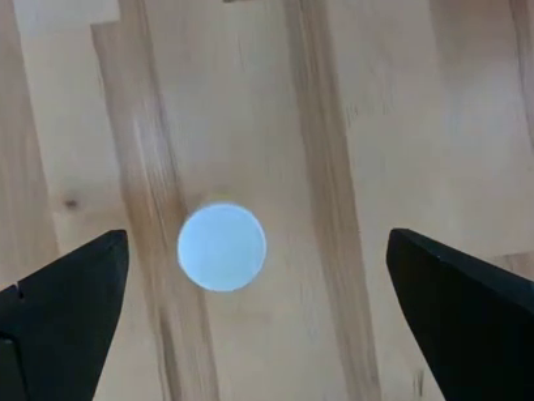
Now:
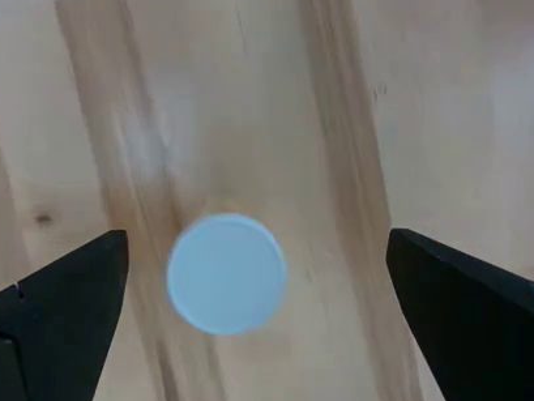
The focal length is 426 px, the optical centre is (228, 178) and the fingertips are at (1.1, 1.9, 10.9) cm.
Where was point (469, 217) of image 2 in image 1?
[422, 217]
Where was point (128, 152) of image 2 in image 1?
[144, 151]
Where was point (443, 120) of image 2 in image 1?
[403, 139]
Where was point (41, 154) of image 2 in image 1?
[72, 150]
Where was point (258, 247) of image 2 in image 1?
[247, 231]
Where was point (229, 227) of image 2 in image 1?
[225, 214]
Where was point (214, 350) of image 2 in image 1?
[206, 316]
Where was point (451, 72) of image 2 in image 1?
[411, 101]
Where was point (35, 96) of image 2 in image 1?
[70, 101]
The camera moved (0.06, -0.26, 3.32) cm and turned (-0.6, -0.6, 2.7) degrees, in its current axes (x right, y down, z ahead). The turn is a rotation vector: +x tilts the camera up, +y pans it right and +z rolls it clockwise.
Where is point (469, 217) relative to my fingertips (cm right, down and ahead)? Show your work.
In image 1: (422, 217)
Lens distortion: small
Corrected for the turn = (422, 217) rotated by (0.6, 0.6, -2.7) degrees = (429, 203)
Disparity in x = 429 - 469 = -40 px
Pixels from centre = 429 - 228 = 201 px
Depth = (focal length · move right - pixels from centre · move ahead) / disparity = (426 · 0.06 - 201 · 3.32) / (-40) = (25.56 - 667.32) / (-40) = -641.76 / (-40) = 16.0 cm
Right of the camera = (x - centre x) · depth / focal length = (469 - 228) · 16.0 / 426 = 9.1 cm
Down from the camera = (y - centre y) · depth / focal length = (217 - 178) · 16.0 / 426 = 1.5 cm
Offset = (right, down, depth) - fingertips = (9.1, 1.5, 16.0) - (1.1, 1.9, 10.9) = (8.0, -0.4, 5.1) cm
Between the fingers? no
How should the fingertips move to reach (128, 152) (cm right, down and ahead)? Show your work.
In image 1: (144, 151)
Lens distortion: small
Corrected for the turn = (144, 151) rotated by (0.6, 0.6, -2.7) degrees = (147, 150)
Disparity in x = 147 - 128 = 19 px
Pixels from centre = 147 - 228 = -81 px
Depth = (focal length · move right - pixels from centre · move ahead) / disparity = (426 · 0.06 - (-81) · 3.32) / 19 = (25.56 - (-268.92)) / 19 = 294.48 / 19 = 15.5 cm
Right of the camera = (x - centre x) · depth / focal length = (128 - 228) · 15.5 / 426 = -3.6 cm
Down from the camera = (y - centre y) · depth / focal length = (152 - 178) · 15.5 / 426 = -0.9 cm
Offset = (right, down, depth) - fingertips = (-3.6, -0.9, 15.5) - (1.1, 1.9, 10.9) = (-4.7, -2.8, 4.6) cm
Between the fingers? no
